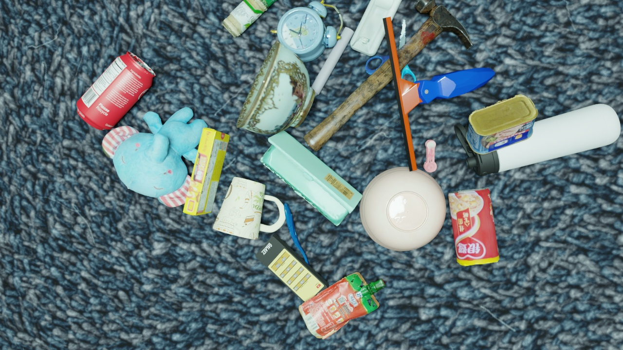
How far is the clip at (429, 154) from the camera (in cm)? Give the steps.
Edges: (430, 139), (430, 172)
Real size across the line of sight: about 5.8 cm
Size in the image = 172 - 139 = 33 px
Focal length: about 450 px
Distance from the camera = focal length * real size / size in the image = 450 * 5.8 / 33 = 79.1 cm
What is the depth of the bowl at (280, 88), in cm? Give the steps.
Edges: (278, 41), (238, 128)
Real size across the line of sight: about 16.2 cm
Size in the image = sqrt((278 - 238)^2 + (128 - 41)^2) = 96 px
Distance from the camera = focal length * real size / size in the image = 450 * 16.2 / 96 = 75.9 cm
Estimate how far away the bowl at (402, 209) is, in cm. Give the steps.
Edges: (359, 209), (446, 209)
Real size across the line of sight: about 14.6 cm
Size in the image = 446 - 359 = 87 px
Distance from the camera = focal length * real size / size in the image = 450 * 14.6 / 87 = 75.5 cm
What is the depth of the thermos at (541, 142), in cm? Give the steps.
Edges: (464, 149), (620, 127)
Real size across the line of sight: about 26.1 cm
Size in the image = sqrt((620 - 464)^2 + (149 - 127)^2) = 158 px
Distance from the camera = focal length * real size / size in the image = 450 * 26.1 / 158 = 74.3 cm
